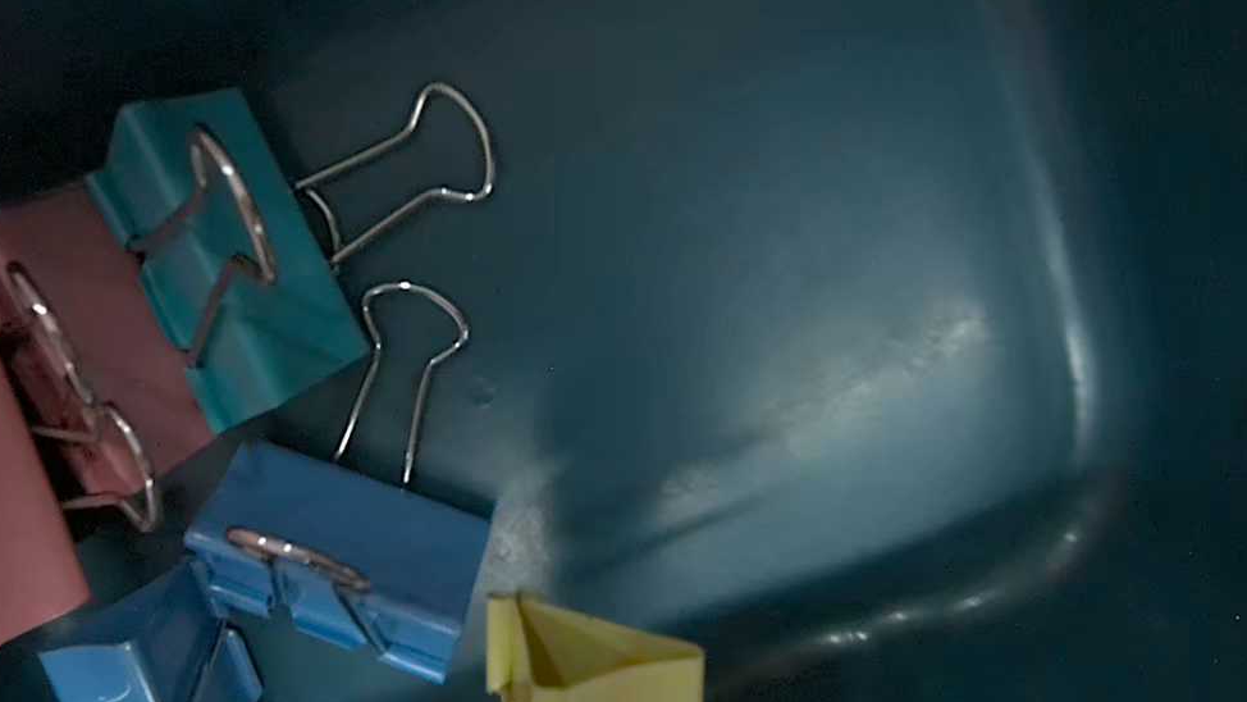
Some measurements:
The estimate for the length of the pink clip seen at (48,279) is 4.9 centimetres.
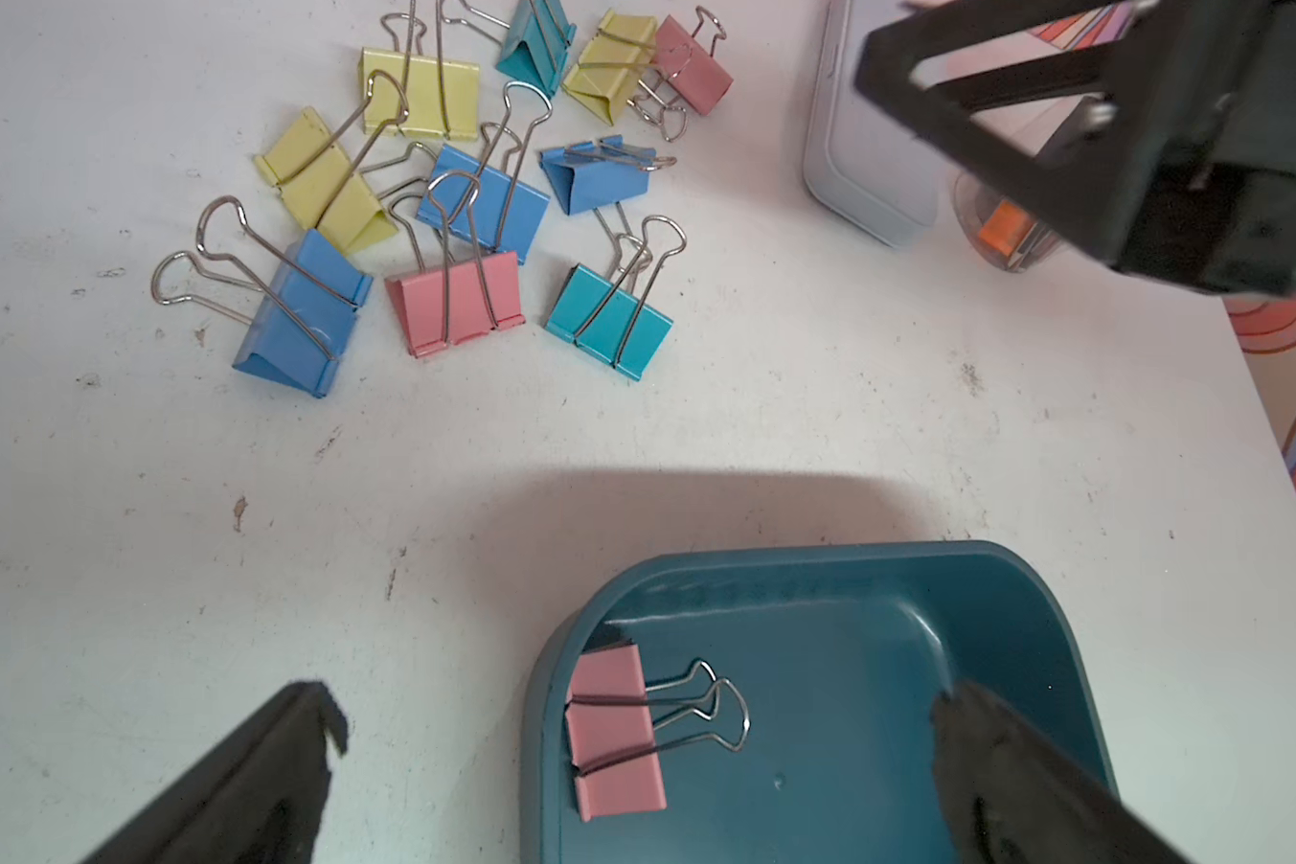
The estimate for the length of the blue clip seen at (276,354) is 5.3 centimetres.
